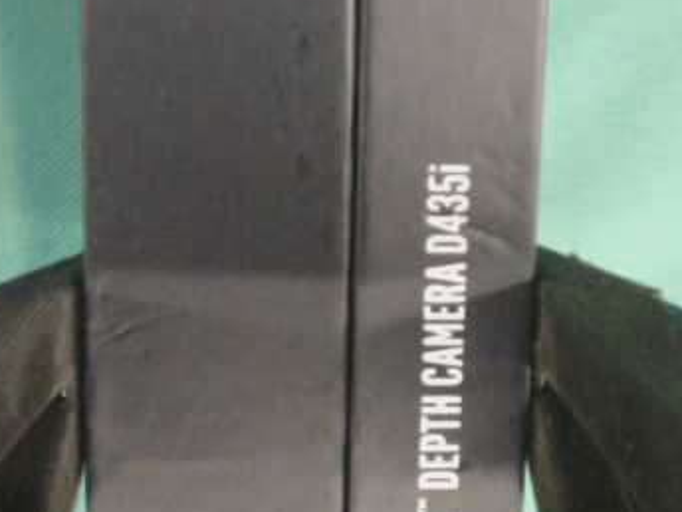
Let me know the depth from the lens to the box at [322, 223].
130 mm
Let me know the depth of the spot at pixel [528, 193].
130 mm
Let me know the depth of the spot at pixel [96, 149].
127 mm
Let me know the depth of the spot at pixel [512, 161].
129 mm
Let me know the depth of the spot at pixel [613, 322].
123 mm
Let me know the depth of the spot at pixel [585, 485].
135 mm
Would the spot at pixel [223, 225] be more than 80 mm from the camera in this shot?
yes
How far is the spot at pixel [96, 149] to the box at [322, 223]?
24 mm
